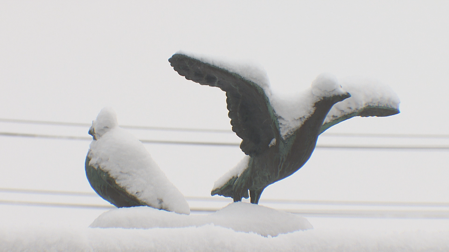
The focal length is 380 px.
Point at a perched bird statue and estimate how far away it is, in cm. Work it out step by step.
Location: (278, 119)
Edges: (181, 74), (398, 112)
Size in the image = sqrt((398 - 181)**2 + (112 - 74)**2) = 220 px
True size ~ 51.0 cm
Distance from the camera = focal length * true size / size in the image = 380 * 51.0 / 220 = 88.1 cm
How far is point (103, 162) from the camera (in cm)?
89.3
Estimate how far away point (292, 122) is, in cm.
86.7
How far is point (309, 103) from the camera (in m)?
0.868
